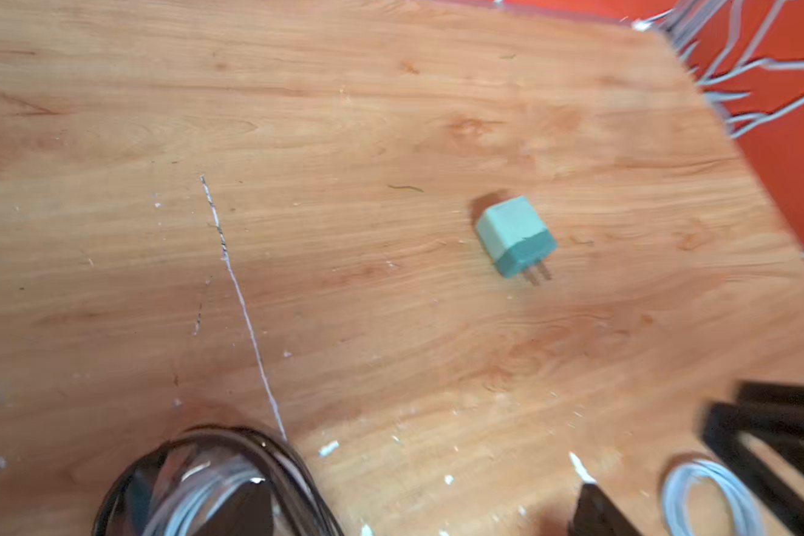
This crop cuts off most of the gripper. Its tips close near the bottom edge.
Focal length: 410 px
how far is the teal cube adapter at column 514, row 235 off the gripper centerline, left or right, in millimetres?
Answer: 61 to the right
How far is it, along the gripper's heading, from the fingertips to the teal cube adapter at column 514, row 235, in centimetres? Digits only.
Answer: 20.0
